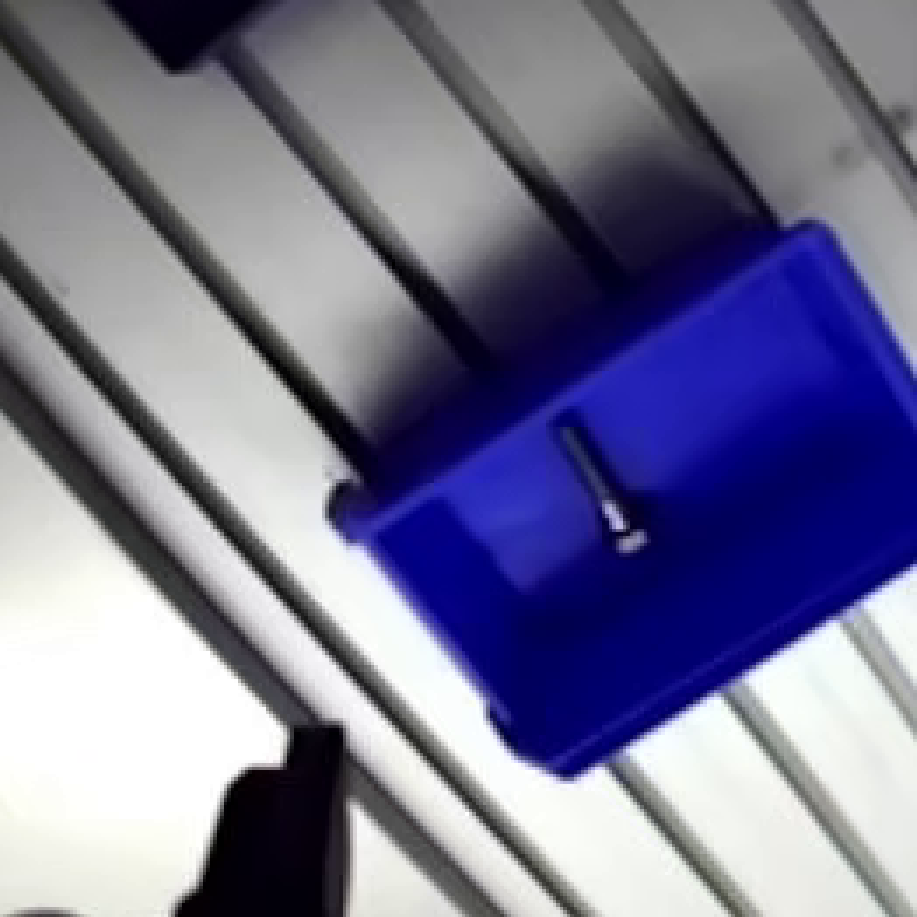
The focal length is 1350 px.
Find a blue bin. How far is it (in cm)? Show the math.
Location: (740, 390)
Edge pixels: (558, 340), (762, 658)
Apparent size = sqrt((762 - 558)**2 + (658 - 340)**2) = 378 px
Real size ~ 11.1 cm
Distance from the camera = focal length * real size / apparent size = 1350 * 11.1 / 378 = 39.6 cm
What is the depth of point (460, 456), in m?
0.370
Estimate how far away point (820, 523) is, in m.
0.410
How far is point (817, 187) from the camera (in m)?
0.403
